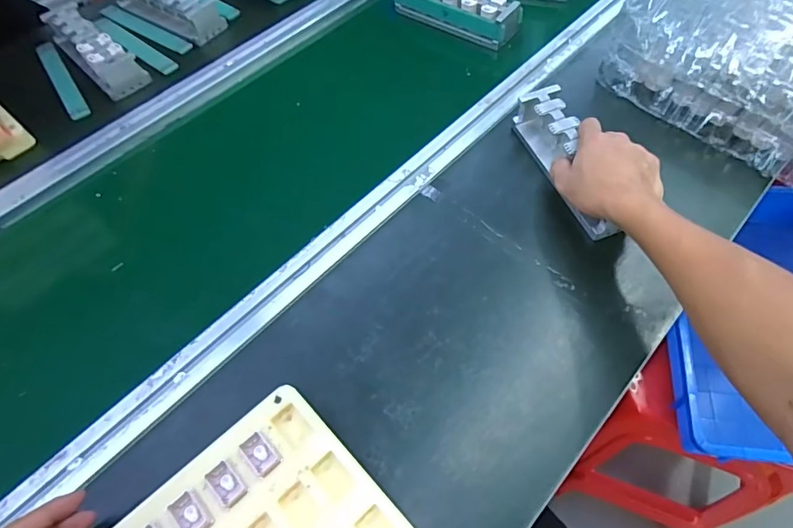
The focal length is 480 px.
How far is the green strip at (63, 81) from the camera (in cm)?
67.8
